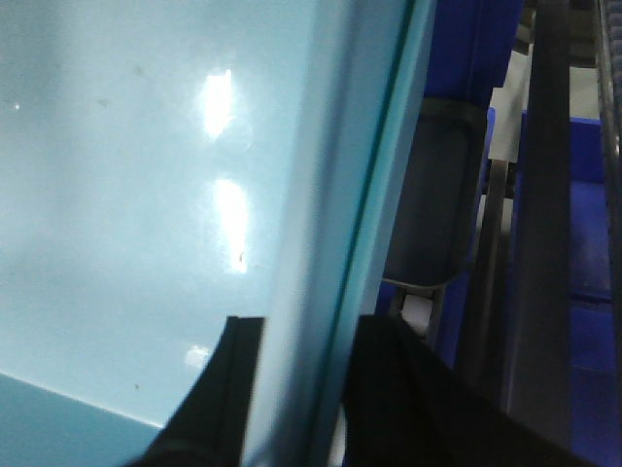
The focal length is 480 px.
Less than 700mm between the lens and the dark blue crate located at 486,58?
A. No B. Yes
B.
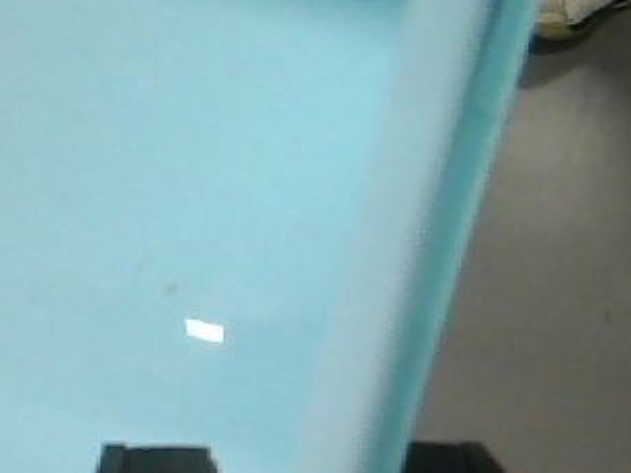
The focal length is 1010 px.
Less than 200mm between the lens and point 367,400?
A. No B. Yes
B.
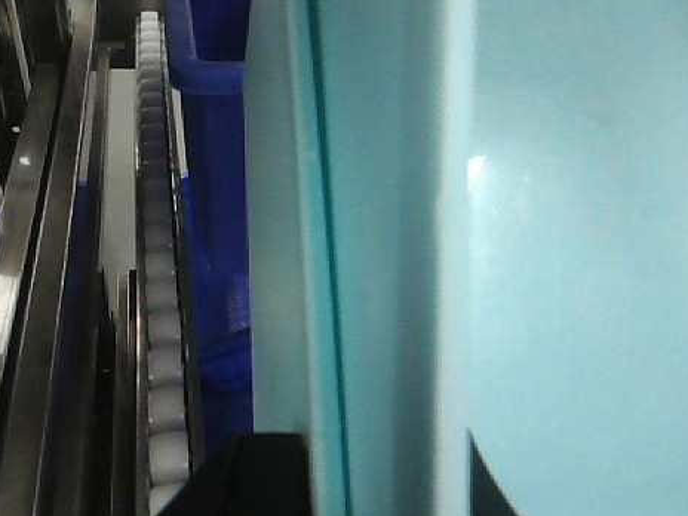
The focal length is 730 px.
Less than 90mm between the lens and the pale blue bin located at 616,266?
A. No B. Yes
A.
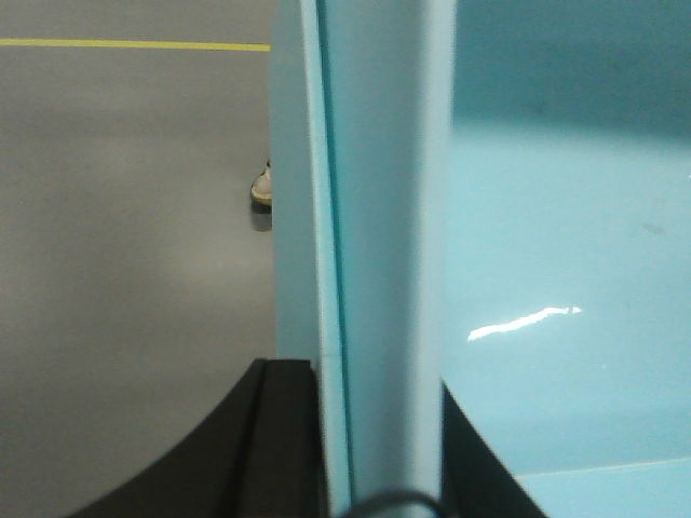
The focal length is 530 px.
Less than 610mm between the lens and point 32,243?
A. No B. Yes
A.
